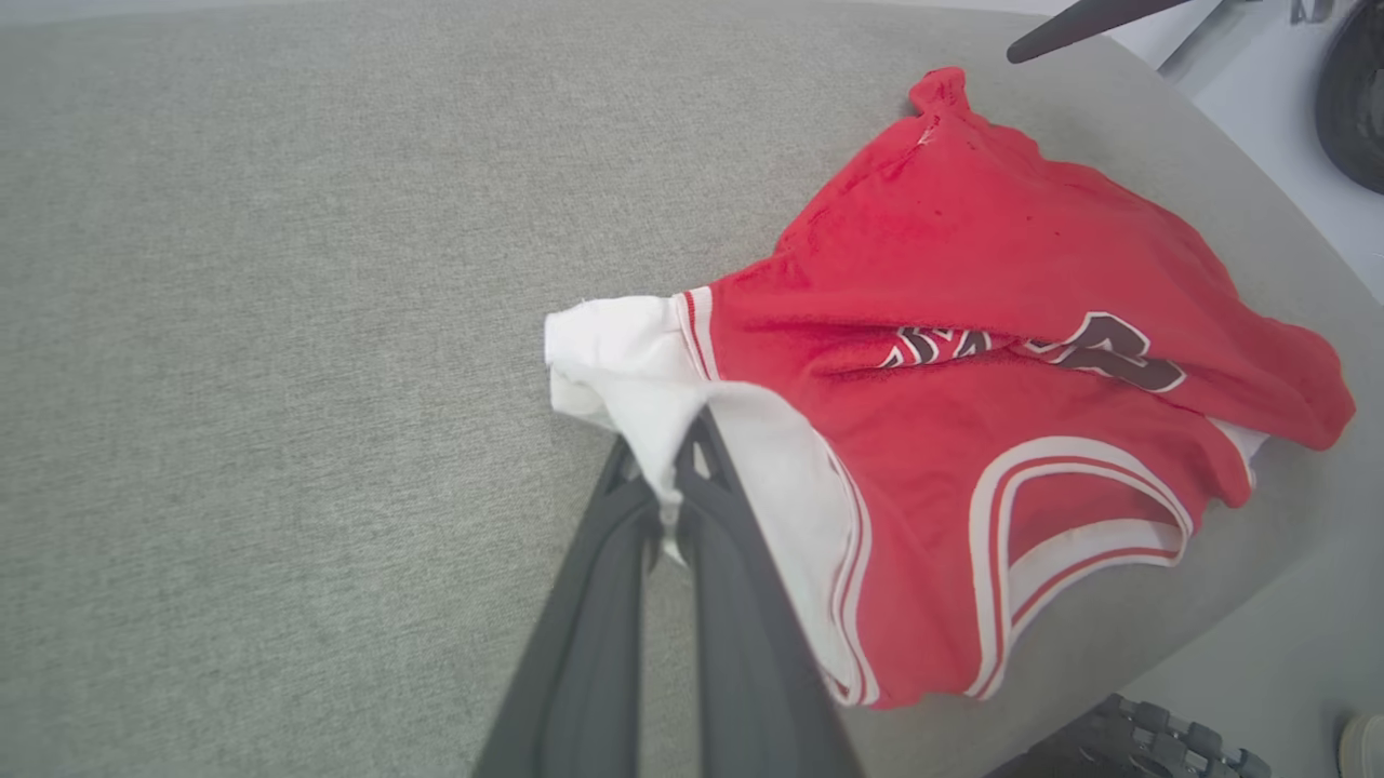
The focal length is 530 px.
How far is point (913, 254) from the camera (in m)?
0.277
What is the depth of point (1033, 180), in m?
0.325
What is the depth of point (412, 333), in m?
0.215
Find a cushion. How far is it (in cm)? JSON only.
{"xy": [270, 323], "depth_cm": 20.6}
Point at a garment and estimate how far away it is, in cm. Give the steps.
Position in the image: (973, 282)
Opposite edges: (814, 197), (1084, 576)
Apparent size = √((1084 - 814)² + (576 - 197)²) = 465 px
True size ≈ 22.2 cm
Depth = focal length × true size / apparent size = 530 × 22.2 / 465 = 25.3 cm
